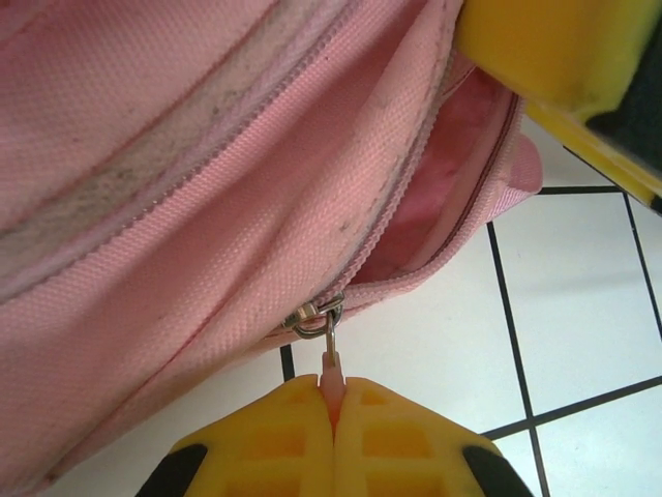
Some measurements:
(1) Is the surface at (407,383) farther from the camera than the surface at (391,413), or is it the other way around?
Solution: surface at (407,383)
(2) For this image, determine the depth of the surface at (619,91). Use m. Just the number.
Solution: 0.047
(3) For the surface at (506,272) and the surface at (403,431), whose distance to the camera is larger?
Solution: surface at (506,272)
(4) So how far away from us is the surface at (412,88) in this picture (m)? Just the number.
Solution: 0.068
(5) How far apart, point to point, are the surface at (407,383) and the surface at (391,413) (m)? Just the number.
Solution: 0.083
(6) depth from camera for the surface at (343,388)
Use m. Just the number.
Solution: 0.083
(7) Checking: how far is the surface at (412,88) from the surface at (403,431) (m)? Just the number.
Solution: 0.059
